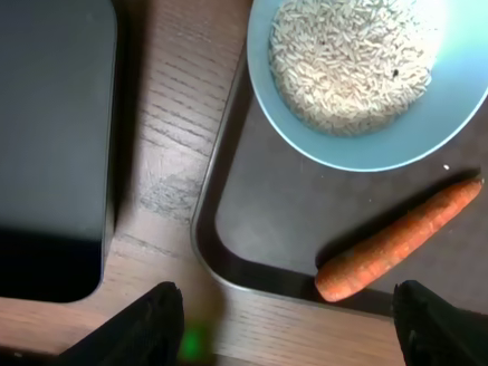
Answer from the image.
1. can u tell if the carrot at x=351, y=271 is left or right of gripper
right
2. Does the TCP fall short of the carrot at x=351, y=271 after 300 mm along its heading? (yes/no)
no
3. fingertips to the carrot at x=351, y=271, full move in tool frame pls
45 mm right; 94 mm down; 118 mm forward
